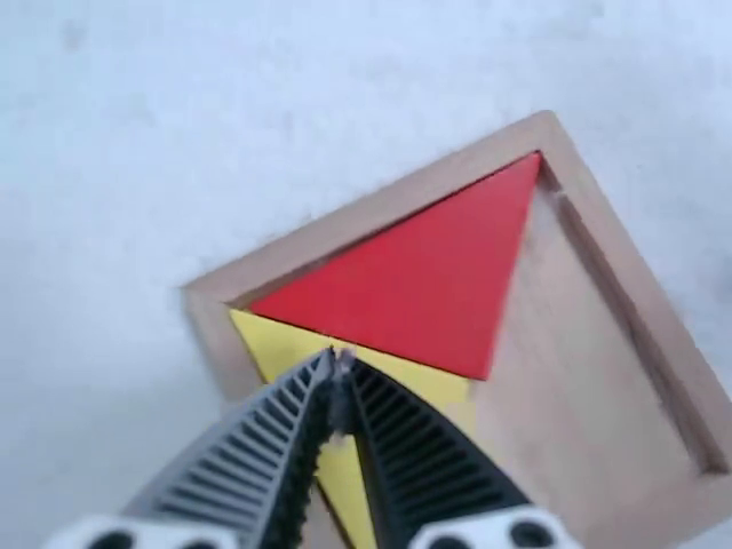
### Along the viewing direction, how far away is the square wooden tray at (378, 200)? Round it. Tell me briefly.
14cm.

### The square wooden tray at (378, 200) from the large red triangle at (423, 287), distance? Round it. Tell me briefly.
Best guess: 3cm.

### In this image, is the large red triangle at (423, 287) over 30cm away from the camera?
nope

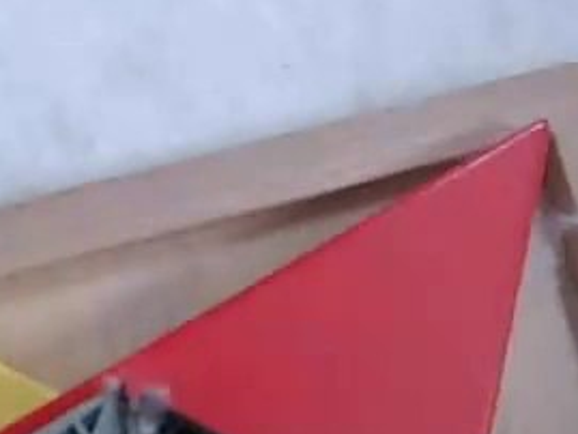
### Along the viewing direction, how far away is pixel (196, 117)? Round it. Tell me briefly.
14cm.

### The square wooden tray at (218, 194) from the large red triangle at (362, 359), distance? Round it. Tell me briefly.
Best guess: 3cm.

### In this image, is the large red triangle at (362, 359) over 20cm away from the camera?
nope

